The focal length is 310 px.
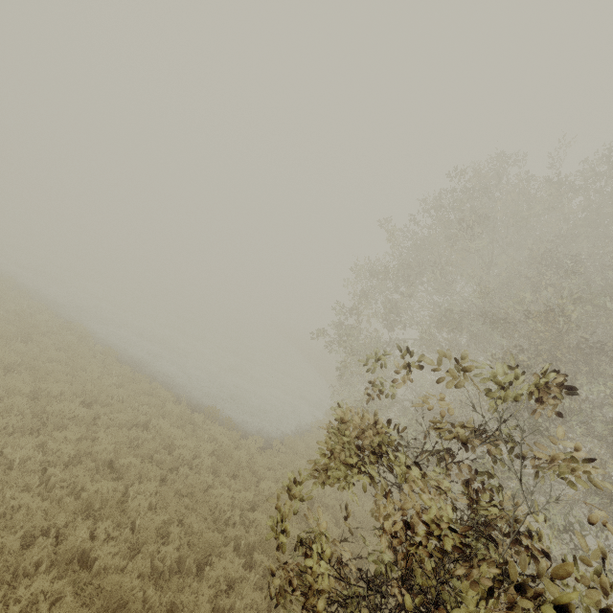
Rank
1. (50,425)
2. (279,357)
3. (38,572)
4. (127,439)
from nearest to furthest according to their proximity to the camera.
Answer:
(38,572), (50,425), (127,439), (279,357)

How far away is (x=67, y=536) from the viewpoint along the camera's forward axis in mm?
5461

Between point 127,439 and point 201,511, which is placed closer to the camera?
point 201,511

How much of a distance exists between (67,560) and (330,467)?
5.48 meters

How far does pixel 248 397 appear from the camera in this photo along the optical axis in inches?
692

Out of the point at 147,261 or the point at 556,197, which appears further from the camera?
the point at 147,261

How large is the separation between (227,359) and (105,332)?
353 inches

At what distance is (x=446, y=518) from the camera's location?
90.0 inches

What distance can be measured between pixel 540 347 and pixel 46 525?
11840 mm

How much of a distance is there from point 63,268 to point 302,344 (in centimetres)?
3036

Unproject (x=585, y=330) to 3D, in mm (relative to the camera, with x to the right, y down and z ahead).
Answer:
(8277, 724, 9086)

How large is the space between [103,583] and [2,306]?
1332 cm

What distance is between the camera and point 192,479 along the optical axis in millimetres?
7988

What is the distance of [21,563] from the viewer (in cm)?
477

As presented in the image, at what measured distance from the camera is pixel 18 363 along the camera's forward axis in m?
10.0

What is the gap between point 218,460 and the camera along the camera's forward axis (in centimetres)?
1000

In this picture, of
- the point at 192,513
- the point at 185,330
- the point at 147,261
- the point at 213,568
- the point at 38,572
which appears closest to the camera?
the point at 38,572

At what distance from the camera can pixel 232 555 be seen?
6.68m

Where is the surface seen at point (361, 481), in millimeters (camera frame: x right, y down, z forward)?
(2174, 6902, 12102)

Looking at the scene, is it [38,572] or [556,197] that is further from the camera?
[556,197]
